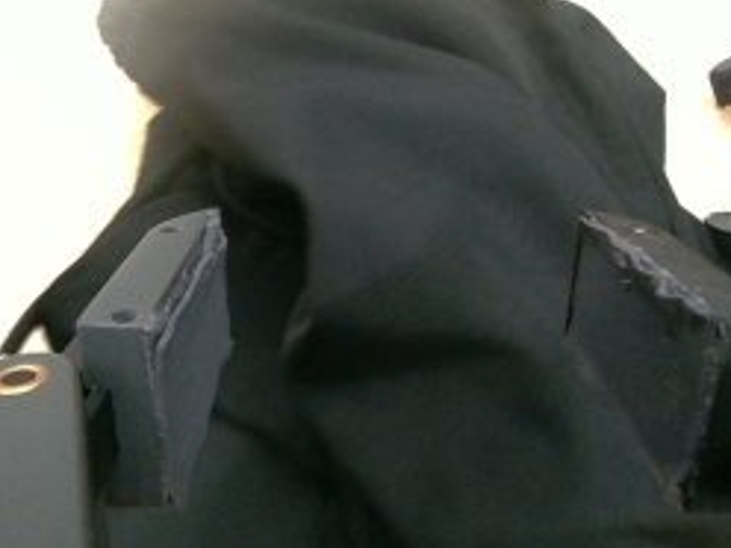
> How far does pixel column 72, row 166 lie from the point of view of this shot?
9.6 in
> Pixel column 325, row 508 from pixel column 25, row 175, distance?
6.6 in
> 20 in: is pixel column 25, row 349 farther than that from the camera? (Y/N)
N
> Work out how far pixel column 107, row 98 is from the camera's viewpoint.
10.1 in
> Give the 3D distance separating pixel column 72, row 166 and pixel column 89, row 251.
1.6 in
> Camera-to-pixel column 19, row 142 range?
9.6 in
